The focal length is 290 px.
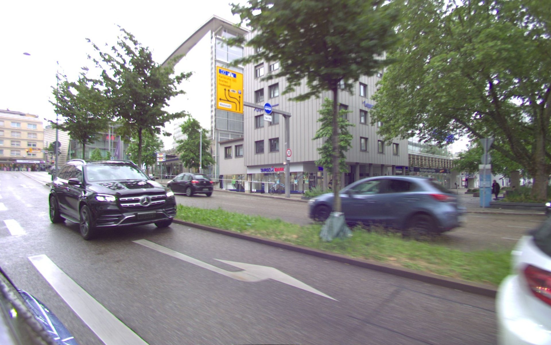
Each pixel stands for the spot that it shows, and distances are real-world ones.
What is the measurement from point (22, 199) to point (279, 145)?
22444 millimetres

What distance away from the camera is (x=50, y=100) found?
1810 cm

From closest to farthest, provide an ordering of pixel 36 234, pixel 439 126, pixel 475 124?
pixel 36 234 → pixel 439 126 → pixel 475 124

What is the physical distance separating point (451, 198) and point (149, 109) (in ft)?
34.4

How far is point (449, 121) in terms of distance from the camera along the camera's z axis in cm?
2933

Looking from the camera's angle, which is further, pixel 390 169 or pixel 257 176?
pixel 390 169

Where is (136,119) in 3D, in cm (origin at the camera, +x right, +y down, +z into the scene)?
(-535, -202, 1138)

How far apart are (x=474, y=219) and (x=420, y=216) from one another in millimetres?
981

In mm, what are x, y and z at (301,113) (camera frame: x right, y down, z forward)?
(3146, -5884, 29932)

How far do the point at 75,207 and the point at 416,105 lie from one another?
18923mm

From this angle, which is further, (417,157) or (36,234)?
(417,157)

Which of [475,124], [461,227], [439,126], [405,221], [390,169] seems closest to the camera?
[461,227]

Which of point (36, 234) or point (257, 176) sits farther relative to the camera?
point (257, 176)

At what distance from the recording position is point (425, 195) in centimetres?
637

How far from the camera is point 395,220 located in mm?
6724

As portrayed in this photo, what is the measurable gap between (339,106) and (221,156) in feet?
123

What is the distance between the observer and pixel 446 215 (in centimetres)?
607

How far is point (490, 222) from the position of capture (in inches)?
224

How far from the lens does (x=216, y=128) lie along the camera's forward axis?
4430cm

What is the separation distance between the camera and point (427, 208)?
20.6ft

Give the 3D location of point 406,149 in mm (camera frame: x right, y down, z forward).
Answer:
(18872, -3045, 39856)

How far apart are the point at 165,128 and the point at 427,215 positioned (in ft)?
33.2

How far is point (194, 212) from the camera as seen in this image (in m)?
9.07
